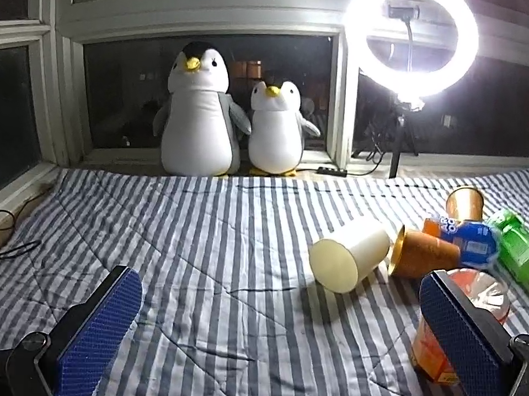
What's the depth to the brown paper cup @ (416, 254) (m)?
It's roughly 0.400m from the lens.
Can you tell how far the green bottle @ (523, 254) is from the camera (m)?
Its depth is about 0.388m.
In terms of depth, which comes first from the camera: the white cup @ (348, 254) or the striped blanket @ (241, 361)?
The striped blanket is nearer.
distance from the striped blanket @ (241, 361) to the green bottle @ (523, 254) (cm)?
I get 40.4cm.
